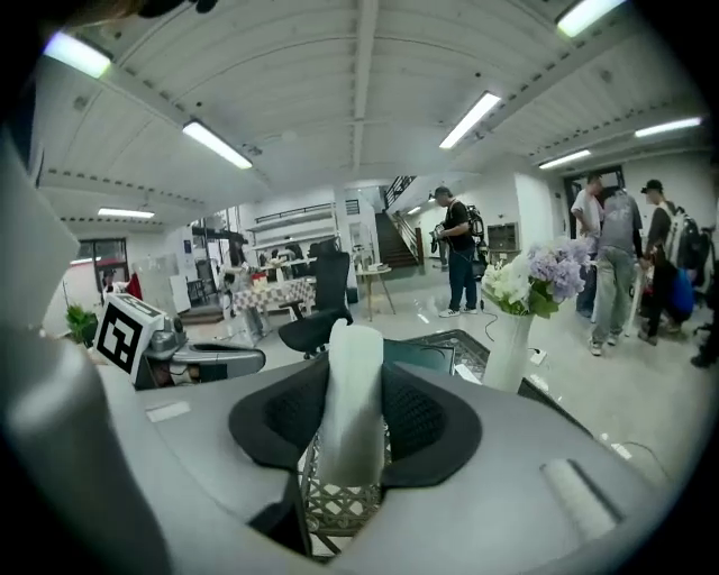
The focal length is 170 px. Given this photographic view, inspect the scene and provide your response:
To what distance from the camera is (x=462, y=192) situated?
3.994m

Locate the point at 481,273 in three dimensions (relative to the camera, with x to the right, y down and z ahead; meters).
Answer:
(2.972, -0.191, 3.565)

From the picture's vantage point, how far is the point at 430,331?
6.213 feet

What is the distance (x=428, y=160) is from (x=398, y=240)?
279.6cm

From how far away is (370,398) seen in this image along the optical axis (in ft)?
0.273

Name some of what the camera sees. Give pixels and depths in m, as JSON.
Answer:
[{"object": "white tube", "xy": [353, 382], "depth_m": 0.084}]

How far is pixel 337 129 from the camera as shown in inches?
79.30

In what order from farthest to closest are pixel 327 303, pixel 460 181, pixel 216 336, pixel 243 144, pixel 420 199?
pixel 420 199 → pixel 460 181 → pixel 216 336 → pixel 243 144 → pixel 327 303

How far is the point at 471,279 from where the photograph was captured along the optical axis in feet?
6.728

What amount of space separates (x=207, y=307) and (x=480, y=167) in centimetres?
834.6

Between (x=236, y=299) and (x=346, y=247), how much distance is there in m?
2.377

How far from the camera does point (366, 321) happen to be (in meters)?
2.441

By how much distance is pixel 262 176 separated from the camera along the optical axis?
9.322ft

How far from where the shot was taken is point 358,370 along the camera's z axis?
8.8 cm

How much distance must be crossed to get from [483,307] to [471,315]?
334 mm

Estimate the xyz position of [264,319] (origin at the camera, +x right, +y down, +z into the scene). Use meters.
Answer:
(-1.490, 0.609, 2.472)

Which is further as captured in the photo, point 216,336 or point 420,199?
point 420,199

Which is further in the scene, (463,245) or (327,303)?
(463,245)
